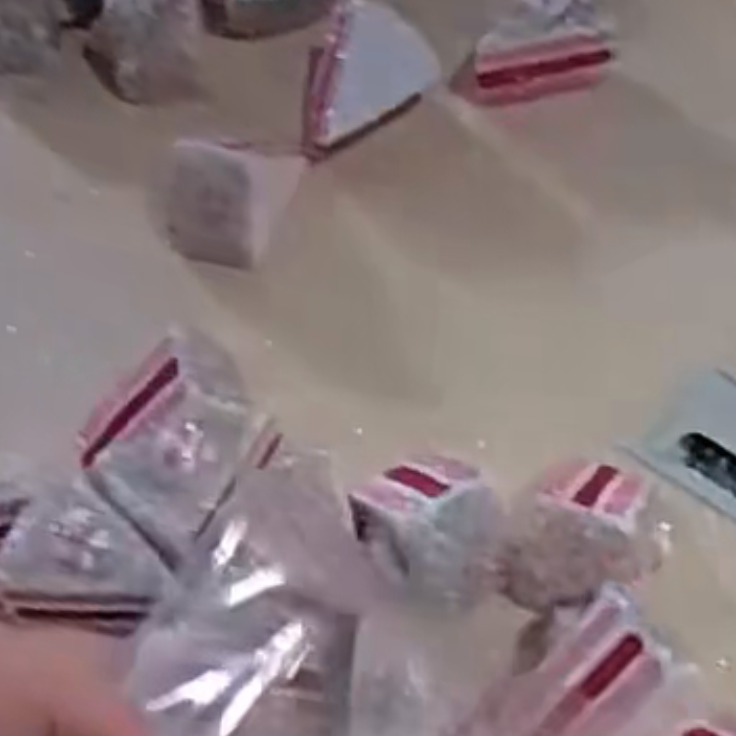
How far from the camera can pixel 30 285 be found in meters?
0.870

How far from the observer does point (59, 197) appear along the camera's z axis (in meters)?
0.892

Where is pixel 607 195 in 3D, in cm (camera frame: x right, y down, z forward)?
(14.8, -10.7, 86.8)

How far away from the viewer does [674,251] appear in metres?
0.841

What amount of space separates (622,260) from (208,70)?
0.959 ft

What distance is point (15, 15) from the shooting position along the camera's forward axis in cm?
93.7

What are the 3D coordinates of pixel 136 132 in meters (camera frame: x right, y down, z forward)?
(-0.141, -0.145, 0.910)

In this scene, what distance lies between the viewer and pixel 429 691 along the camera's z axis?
2.013 ft

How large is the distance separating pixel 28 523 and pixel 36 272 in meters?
0.236

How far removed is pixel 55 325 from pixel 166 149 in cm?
12.3

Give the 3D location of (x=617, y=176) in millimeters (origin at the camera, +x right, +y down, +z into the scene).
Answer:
(156, -119, 872)

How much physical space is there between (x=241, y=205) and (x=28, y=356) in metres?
0.149

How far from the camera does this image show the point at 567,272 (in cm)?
85.0

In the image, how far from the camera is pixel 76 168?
908mm

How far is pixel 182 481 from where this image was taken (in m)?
0.686

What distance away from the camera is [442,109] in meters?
0.885

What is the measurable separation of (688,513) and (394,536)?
15.9 cm

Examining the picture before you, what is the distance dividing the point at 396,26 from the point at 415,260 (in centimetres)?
15.7
